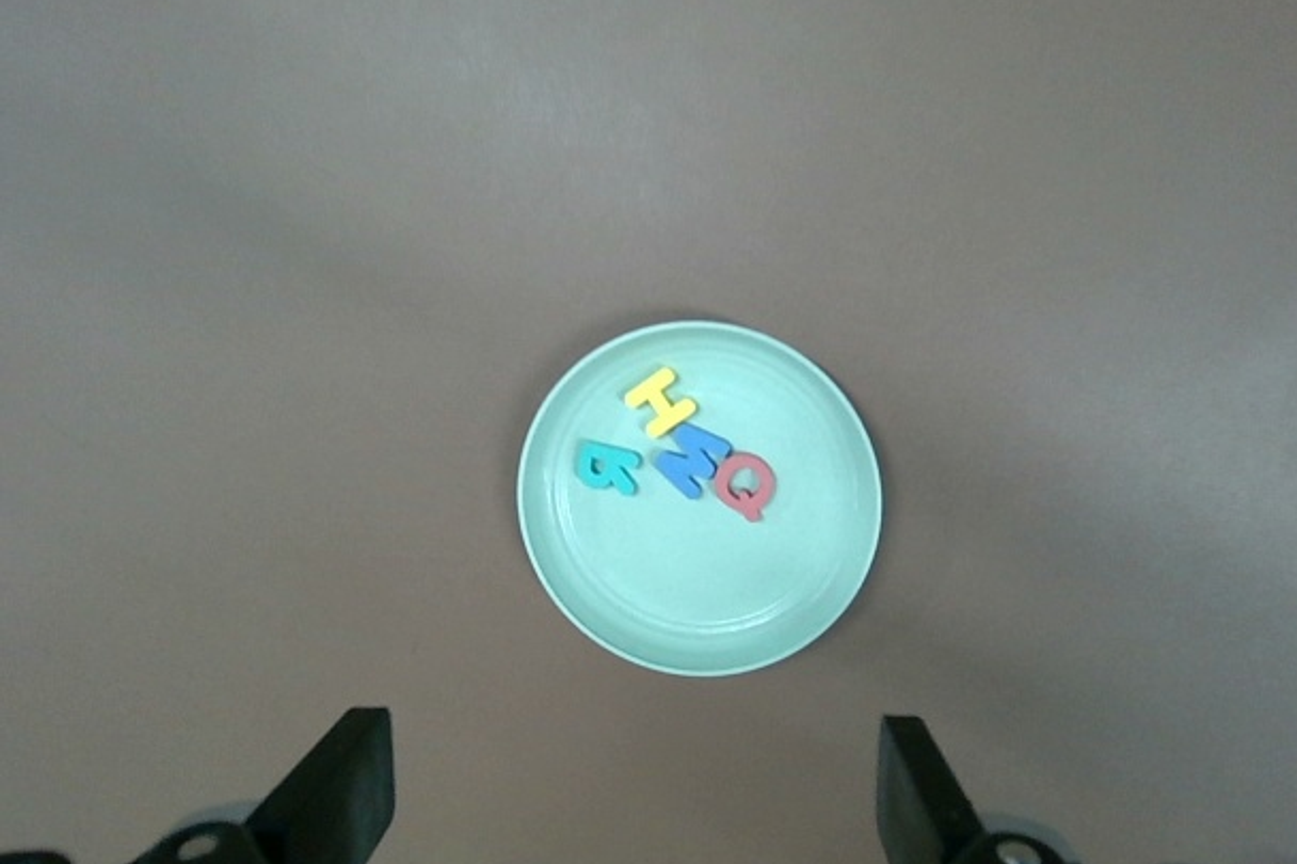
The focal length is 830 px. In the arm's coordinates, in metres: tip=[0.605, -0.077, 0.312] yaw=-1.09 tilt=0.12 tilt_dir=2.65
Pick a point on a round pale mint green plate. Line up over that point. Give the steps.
Round pale mint green plate: at (679, 585)
Going straight down, the gripper lands at: (724, 471)
Gap right in the picture ≈ -0.028 m
Gap up in the picture ≈ -0.069 m
Picture right, in the arm's axes = (cos(yaw), sin(yaw)) = (cos(-1.09), sin(-1.09)) = (0.462, -0.887)
Picture up, in the arm's axes = (-sin(yaw), cos(yaw)) = (0.887, 0.462)
Move = gap right × picture right + gap up × picture up = -0.028 × (0.462, -0.887) + (-0.069) × (0.887, 0.462) = (-0.074, -0.007) m
Target = tip + move = (0.605, -0.077) + (-0.074, -0.007) = (0.531, -0.084) m
Distance to move = √((-0.074)² + (-0.007)²) = 0.074 m
Lined up already (within 0.02 m)? 0.074 ≥ 0.02, so no
